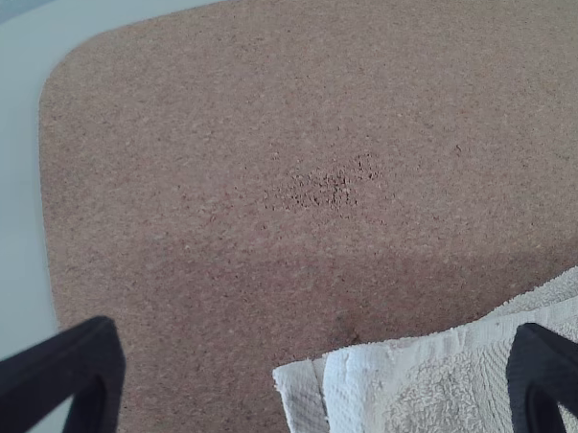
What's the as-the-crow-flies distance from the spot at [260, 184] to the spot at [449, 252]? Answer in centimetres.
About 8.5 centimetres
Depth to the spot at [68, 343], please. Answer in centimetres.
About 7.3 centimetres
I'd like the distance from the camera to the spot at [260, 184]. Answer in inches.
About 8.8 inches
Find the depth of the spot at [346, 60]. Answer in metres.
About 0.245 metres
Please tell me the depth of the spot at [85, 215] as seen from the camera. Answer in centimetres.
About 21.9 centimetres
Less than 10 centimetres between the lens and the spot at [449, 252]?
No
